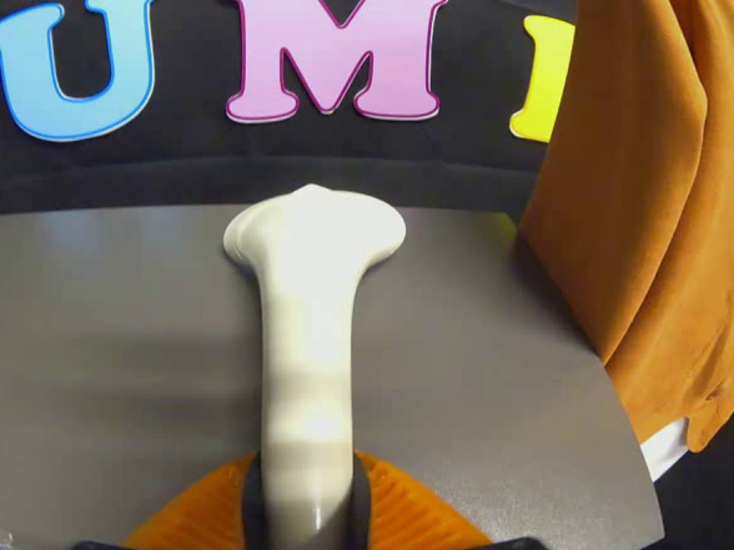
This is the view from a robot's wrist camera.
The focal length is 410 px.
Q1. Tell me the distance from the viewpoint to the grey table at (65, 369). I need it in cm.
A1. Maybe 18 cm.

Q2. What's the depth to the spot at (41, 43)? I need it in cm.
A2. The camera is 39 cm from the spot at (41, 43).

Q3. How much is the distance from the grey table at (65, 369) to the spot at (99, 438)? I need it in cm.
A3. approx 6 cm

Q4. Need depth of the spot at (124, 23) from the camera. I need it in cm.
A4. 43 cm.

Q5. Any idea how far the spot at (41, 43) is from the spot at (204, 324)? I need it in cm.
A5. The distance is about 66 cm.

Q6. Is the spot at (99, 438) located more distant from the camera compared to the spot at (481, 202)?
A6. No

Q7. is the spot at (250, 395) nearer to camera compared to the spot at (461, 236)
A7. Yes

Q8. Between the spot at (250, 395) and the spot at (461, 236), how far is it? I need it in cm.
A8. ~22 cm

